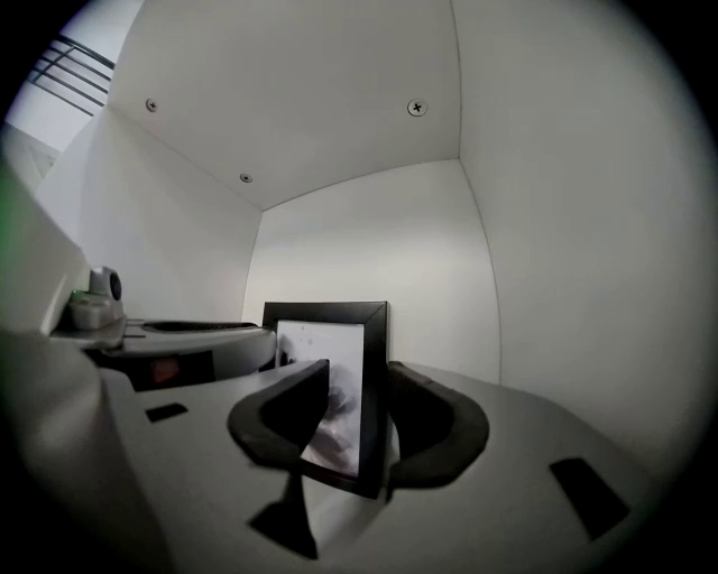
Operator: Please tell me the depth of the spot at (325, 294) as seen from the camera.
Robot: 14.1cm from the camera.
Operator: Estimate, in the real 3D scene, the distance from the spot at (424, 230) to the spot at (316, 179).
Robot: About 12.4cm apart.
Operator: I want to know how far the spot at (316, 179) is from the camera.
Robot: 16.2cm or so.
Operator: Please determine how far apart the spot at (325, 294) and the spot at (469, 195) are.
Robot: I'd say 14.9cm.
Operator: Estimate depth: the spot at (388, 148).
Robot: The depth is 12.5cm.
